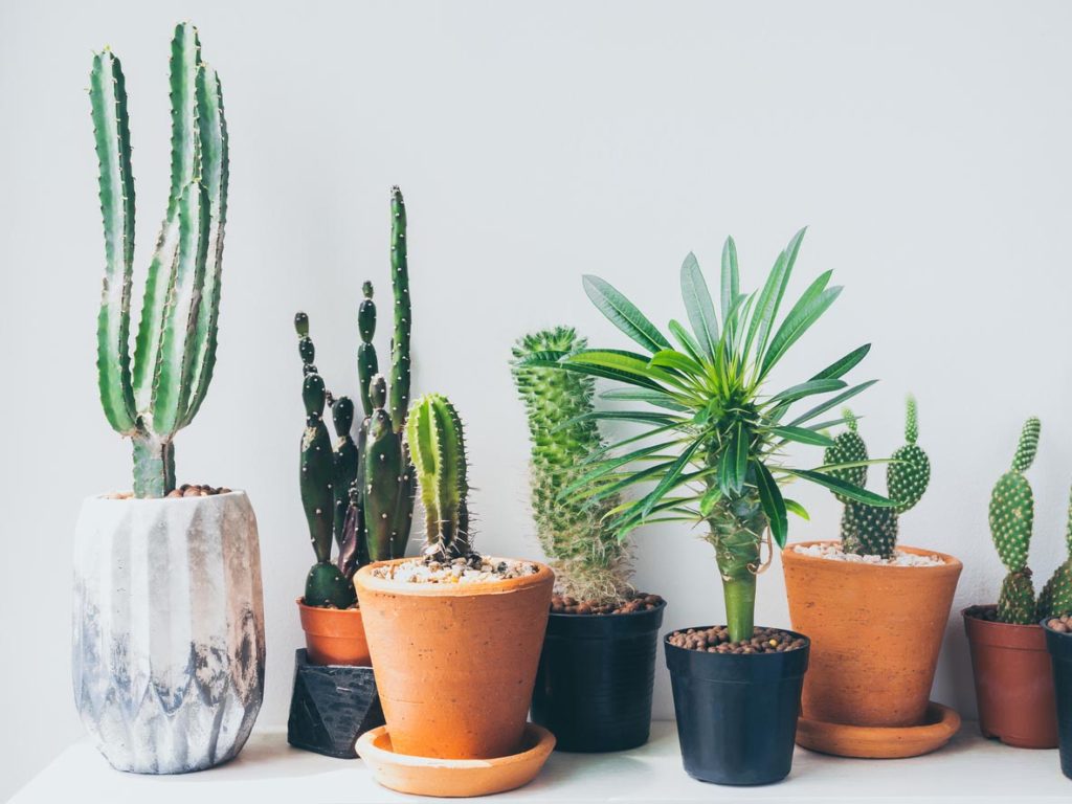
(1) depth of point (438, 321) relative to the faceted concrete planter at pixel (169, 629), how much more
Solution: 159 mm
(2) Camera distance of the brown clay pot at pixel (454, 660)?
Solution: 1011 mm
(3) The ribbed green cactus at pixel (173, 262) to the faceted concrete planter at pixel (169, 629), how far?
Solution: 252 mm
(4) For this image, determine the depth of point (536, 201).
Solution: 1195 mm
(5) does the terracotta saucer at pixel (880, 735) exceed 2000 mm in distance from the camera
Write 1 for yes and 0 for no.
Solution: 0
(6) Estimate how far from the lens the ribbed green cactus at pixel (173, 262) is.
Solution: 1088 mm
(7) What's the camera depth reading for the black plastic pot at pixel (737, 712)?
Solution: 1013 mm
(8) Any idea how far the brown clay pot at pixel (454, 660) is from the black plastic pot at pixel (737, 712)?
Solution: 184 mm
